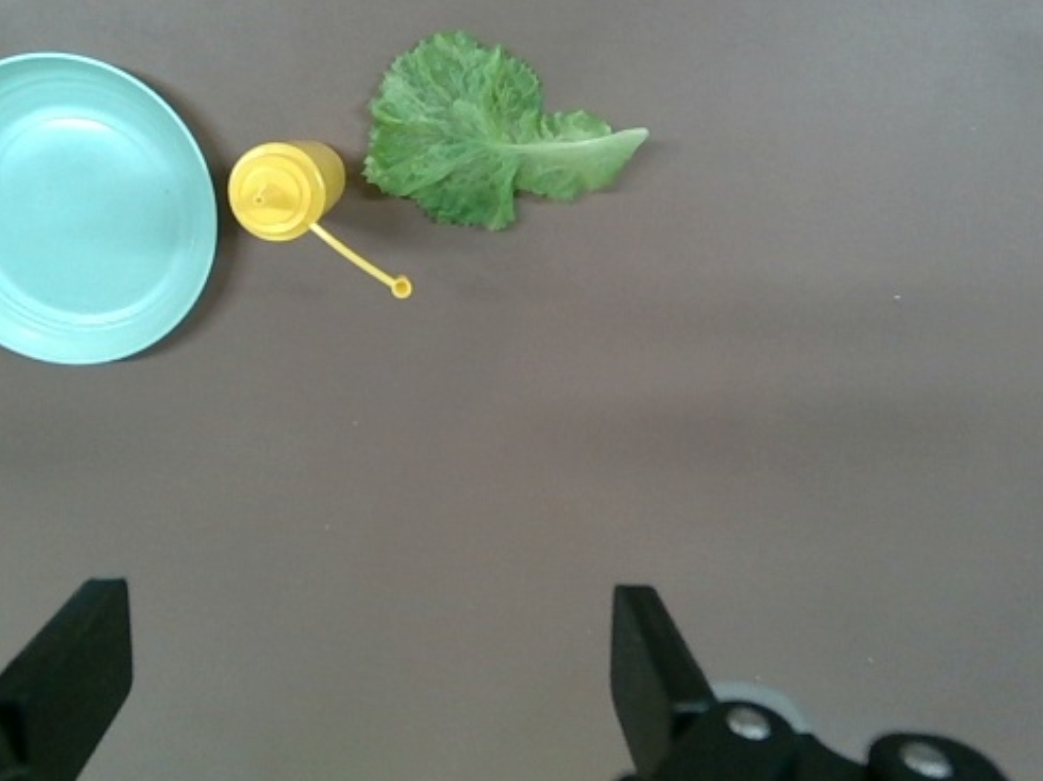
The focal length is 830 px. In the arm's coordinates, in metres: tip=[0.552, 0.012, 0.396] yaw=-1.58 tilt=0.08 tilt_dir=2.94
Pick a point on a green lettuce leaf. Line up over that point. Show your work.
Green lettuce leaf: at (479, 141)
Where the gripper would land: (419, 279)
Gap right in the image: about 0.039 m
Gap up in the image: about 0.091 m
Image right, in the arm's axes = (cos(yaw), sin(yaw)) = (cos(-1.58), sin(-1.58)) = (-0.009, -1.000)
Image up, in the arm's axes = (-sin(yaw), cos(yaw)) = (1.000, -0.009)
Move = gap right * image right + gap up * image up = 0.039 * (-0.009, -1.000) + 0.091 * (1.000, -0.009) = (0.091, -0.040) m
Goal = tip + move = (0.552, 0.012) + (0.091, -0.040) = (0.643, -0.028) m
Distance to move = sqrt(0.091^2 + (-0.040)^2) = 0.099 m
Lined up before the move (within 0.02 m)? 0.099 >= 0.02, so no
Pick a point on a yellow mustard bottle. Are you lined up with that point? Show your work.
Yellow mustard bottle: at (284, 190)
Where the gripper would land: (419, 279)
Gap right in the image: about -0.061 m
Gap up in the image: about 0.069 m
Image right, in the arm's axes = (cos(yaw), sin(yaw)) = (cos(-1.58), sin(-1.58)) = (-0.009, -1.000)
Image up, in the arm's axes = (-sin(yaw), cos(yaw)) = (1.000, -0.009)
Move = gap right * image right + gap up * image up = -0.061 * (-0.009, -1.000) + 0.069 * (1.000, -0.009) = (0.070, 0.060) m
Goal = tip + move = (0.552, 0.012) + (0.070, 0.060) = (0.622, 0.072) m
Distance to move = sqrt(0.070^2 + 0.060^2) = 0.092 m
Lined up (within 0.02 m)? 0.092 >= 0.02, so no
